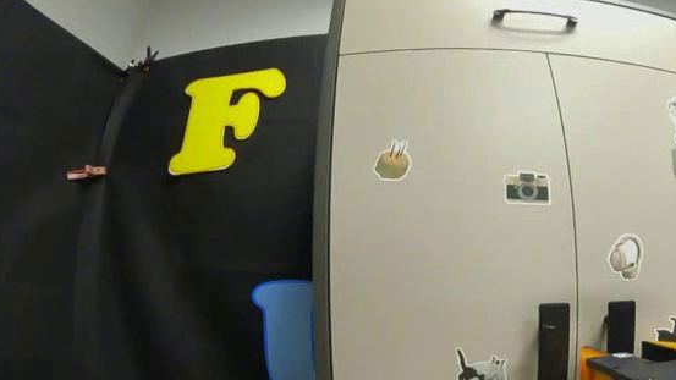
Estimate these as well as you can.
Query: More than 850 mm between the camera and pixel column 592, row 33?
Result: No.
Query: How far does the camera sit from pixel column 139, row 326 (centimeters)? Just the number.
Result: 80.8
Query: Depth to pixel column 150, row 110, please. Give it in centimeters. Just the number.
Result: 101.1
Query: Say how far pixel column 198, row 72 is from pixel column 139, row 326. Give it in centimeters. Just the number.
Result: 78.5
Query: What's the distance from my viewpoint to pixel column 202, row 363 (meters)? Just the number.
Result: 0.775
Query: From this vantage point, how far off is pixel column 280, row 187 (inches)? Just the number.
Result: 34.5
